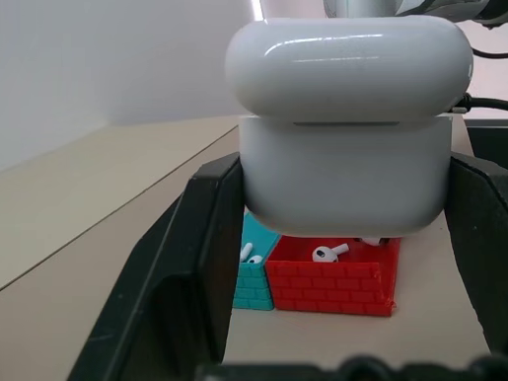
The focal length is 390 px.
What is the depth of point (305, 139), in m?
0.09
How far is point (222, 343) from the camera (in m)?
0.07
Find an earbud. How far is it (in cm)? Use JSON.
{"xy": [331, 253], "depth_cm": 25.4}
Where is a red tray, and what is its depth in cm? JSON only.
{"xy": [356, 286], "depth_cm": 20.8}
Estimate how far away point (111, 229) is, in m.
0.38
